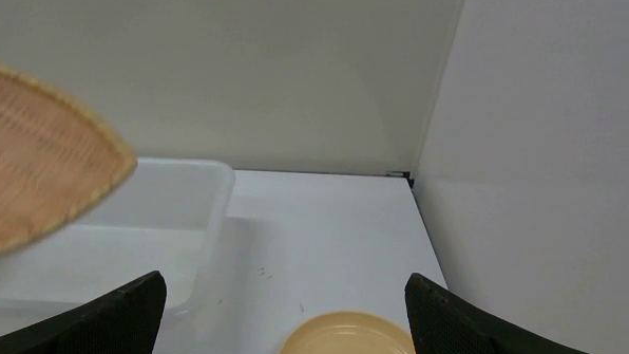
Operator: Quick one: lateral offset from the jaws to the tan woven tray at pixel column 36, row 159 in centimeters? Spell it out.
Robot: Eighteen centimetres to the left.
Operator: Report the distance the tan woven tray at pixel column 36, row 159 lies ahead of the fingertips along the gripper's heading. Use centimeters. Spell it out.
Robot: Fourteen centimetres.
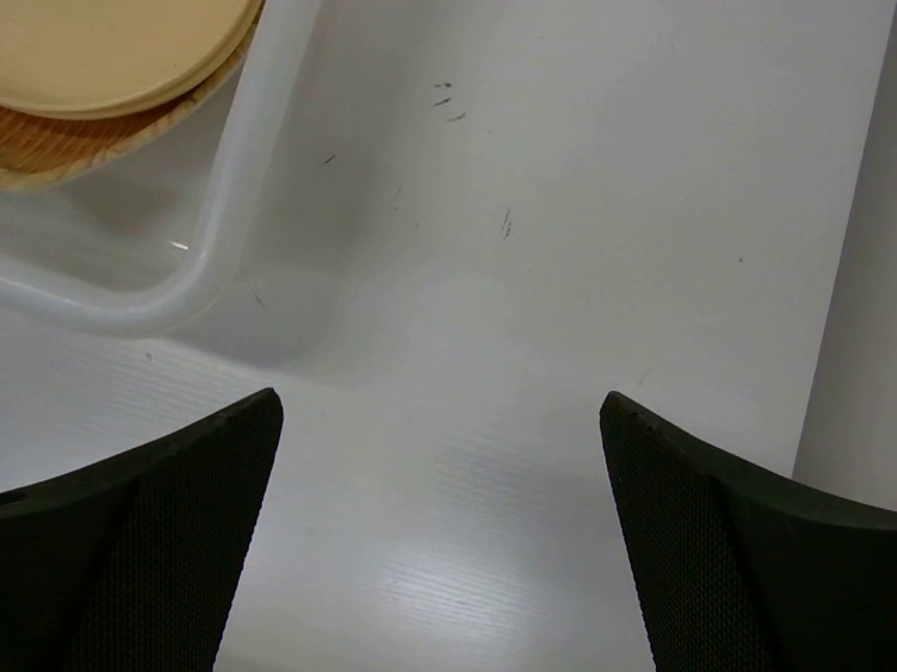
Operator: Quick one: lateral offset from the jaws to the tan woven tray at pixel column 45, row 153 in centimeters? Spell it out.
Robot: Twenty centimetres to the left.
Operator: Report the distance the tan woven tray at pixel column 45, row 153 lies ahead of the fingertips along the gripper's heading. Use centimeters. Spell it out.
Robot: Sixteen centimetres.
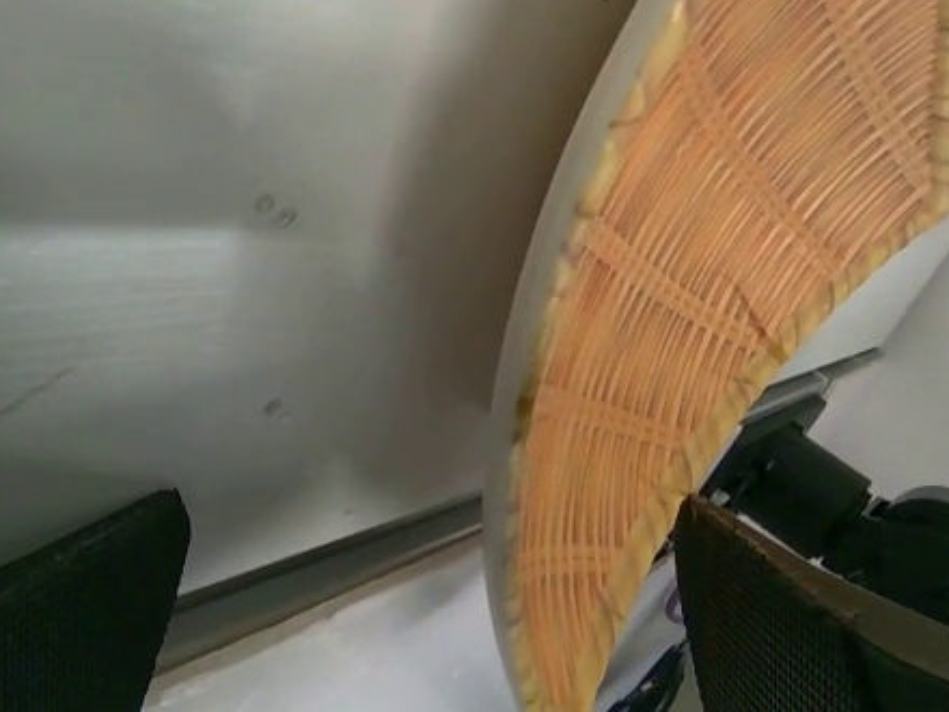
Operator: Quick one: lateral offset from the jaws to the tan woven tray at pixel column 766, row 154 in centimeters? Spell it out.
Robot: Nine centimetres to the right.
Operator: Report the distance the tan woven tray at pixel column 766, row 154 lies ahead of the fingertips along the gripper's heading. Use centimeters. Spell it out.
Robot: Twelve centimetres.
